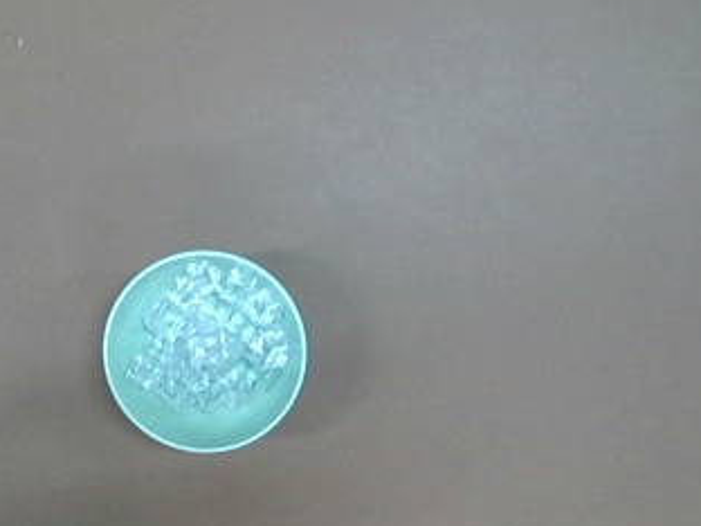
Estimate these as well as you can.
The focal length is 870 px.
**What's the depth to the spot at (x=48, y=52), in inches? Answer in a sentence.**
The depth of the spot at (x=48, y=52) is 23.9 in.

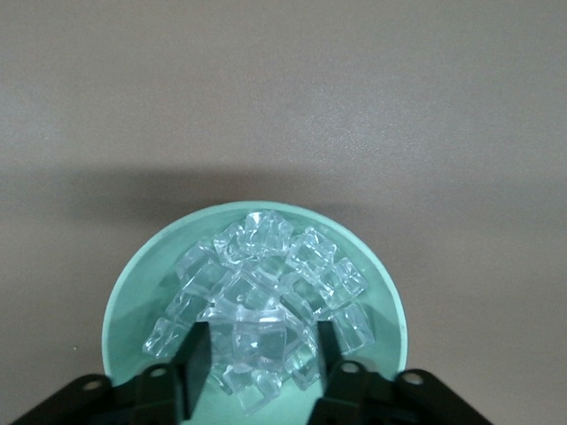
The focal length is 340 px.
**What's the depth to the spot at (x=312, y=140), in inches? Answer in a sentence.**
The depth of the spot at (x=312, y=140) is 7.4 in.

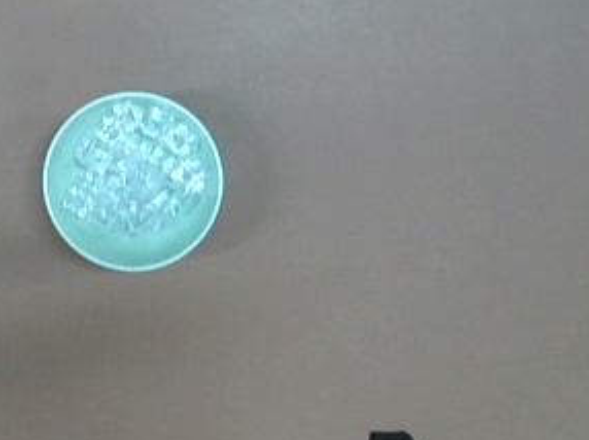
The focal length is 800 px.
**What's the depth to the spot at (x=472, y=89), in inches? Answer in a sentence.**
The depth of the spot at (x=472, y=89) is 26.0 in.

